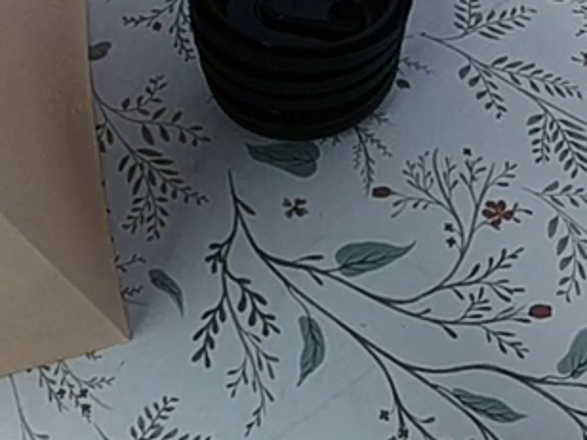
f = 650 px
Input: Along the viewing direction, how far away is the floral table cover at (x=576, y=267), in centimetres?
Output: 25.6 centimetres.
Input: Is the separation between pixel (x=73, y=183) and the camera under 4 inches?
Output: No.
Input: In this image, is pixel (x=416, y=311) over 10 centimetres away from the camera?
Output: Yes.
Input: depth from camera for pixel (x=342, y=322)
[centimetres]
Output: 25.4 centimetres.
